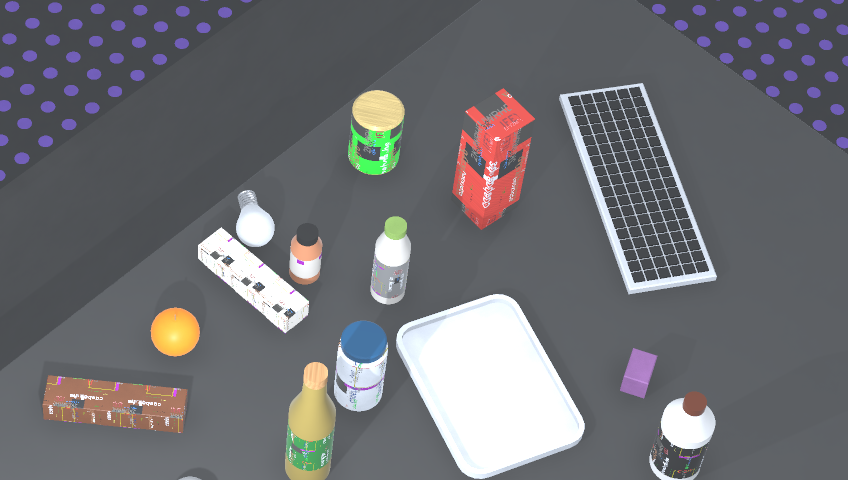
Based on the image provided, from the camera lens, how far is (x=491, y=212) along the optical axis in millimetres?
3333

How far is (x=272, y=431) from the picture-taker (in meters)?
3.13

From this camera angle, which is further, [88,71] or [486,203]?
[88,71]

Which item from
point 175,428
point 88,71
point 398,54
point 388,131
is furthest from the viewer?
point 88,71

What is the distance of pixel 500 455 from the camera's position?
3.13 meters

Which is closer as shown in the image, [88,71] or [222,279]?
[222,279]

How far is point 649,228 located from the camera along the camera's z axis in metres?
3.36

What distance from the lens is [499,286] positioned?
3297 mm

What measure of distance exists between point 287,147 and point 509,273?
55.6 centimetres

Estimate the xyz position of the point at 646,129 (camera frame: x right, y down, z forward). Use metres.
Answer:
(0.327, -0.163, 3.464)

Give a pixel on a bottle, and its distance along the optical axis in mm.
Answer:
(391, 262), 3182 mm

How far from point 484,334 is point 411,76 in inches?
18.41

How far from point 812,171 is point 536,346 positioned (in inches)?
21.28

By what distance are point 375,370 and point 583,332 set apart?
34.3 centimetres

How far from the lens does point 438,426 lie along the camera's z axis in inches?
123.98

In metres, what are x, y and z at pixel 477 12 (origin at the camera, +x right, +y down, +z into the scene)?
(0.082, -0.347, 3.591)

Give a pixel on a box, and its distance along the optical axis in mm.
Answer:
[492,158], 3219 mm

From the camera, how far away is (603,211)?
337.2 centimetres

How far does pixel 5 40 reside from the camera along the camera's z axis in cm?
429.2
